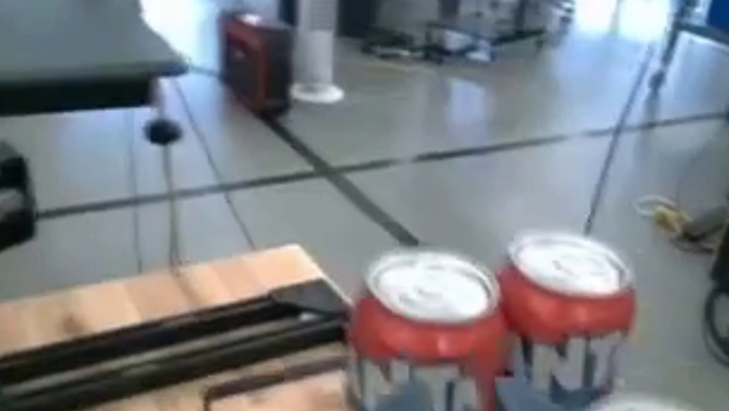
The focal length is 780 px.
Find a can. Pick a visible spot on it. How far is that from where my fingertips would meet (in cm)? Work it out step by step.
Where the fingertips would meet: pixel (467, 409), depth: about 10.9 cm
Can: pixel (429, 333), depth: about 30.1 cm
Ahead = object depth - fingertip depth = 30.1 - 10.9 = 19.2 cm
Right of the fingertips: about 0.4 cm
Down from the fingertips: about 0.3 cm
Distance = sqrt(ahead^2 + right^2 + down^2) = sqrt(19.2^2 + 0.4^2 + 0.3^2) = 19.2 cm
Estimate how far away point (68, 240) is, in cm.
250.4
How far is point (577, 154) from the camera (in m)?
3.55
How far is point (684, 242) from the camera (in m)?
2.86
